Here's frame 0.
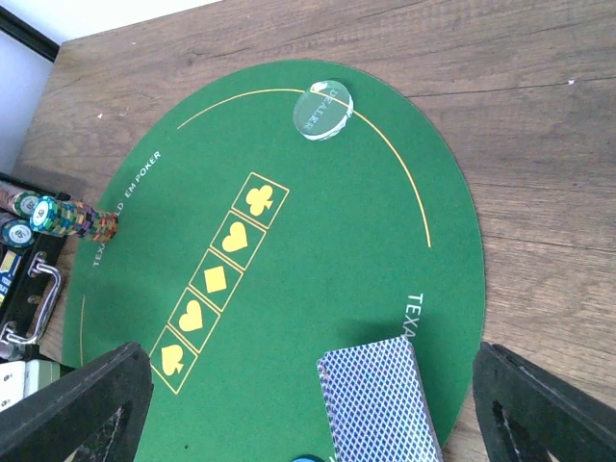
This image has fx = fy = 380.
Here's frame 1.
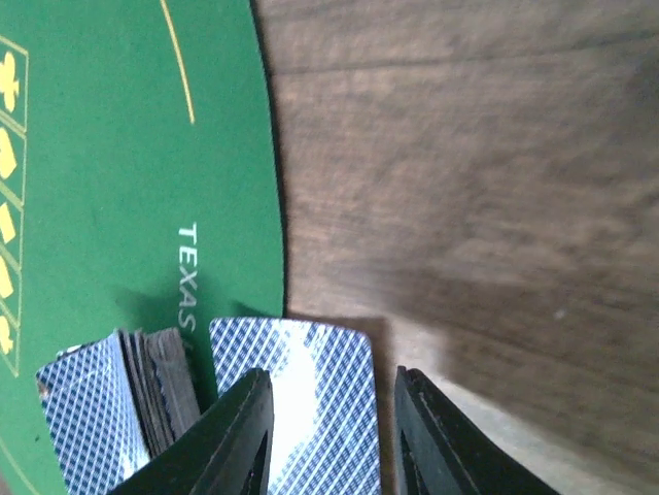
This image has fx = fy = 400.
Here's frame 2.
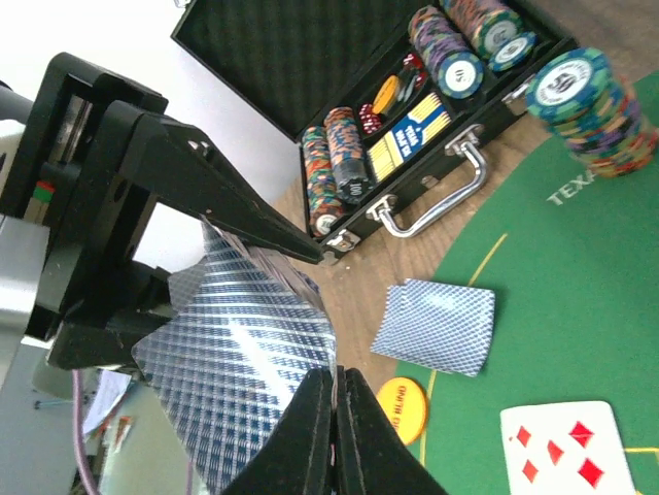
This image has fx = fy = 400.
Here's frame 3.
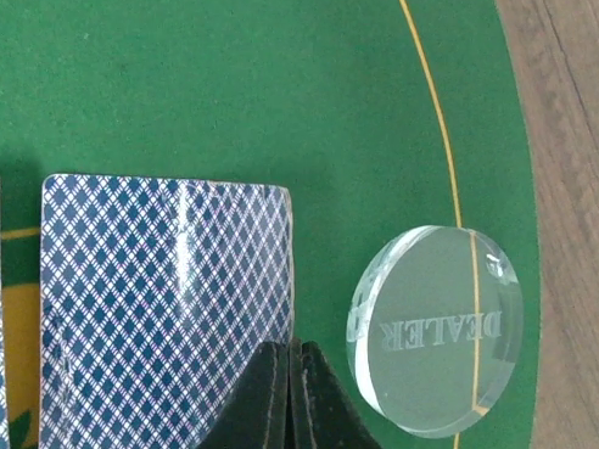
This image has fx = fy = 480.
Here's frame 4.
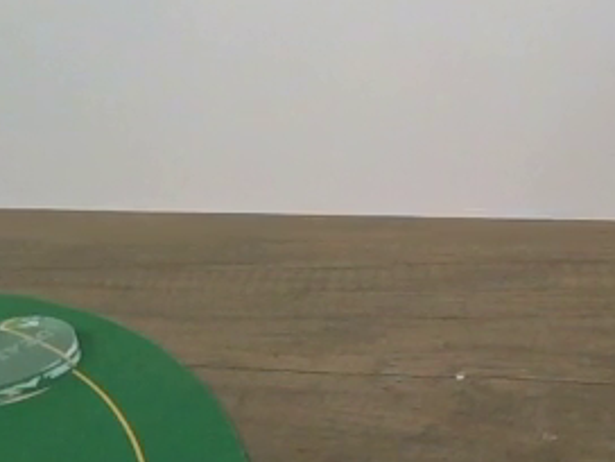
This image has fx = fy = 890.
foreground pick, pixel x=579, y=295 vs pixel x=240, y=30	pixel x=579, y=295
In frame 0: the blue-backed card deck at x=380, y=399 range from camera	24.5 cm
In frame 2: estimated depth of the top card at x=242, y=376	11.6 cm
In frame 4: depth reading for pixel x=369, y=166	52.1 cm
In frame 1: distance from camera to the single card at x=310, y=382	12.1 cm
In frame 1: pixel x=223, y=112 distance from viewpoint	13.2 cm
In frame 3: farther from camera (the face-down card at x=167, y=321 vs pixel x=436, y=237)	pixel x=436, y=237
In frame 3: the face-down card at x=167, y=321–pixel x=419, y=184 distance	8.3 cm
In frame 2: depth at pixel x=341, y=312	40.8 cm
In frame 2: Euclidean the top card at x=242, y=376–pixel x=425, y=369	21.8 cm
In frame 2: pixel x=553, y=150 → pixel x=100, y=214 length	29.7 cm
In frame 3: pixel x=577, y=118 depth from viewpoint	17.9 cm
